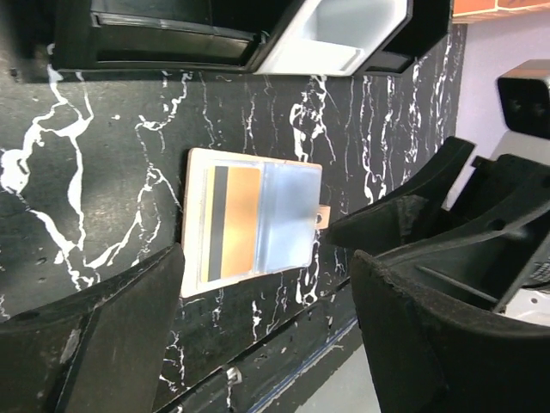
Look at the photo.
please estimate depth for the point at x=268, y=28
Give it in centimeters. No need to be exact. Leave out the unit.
19
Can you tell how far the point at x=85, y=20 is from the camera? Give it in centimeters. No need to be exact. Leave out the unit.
13
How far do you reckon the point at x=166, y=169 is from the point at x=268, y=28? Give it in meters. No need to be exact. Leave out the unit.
0.11
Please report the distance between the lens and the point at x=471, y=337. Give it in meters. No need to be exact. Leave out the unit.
0.06
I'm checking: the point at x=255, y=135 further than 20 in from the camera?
no
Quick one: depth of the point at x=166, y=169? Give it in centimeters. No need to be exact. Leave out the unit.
22
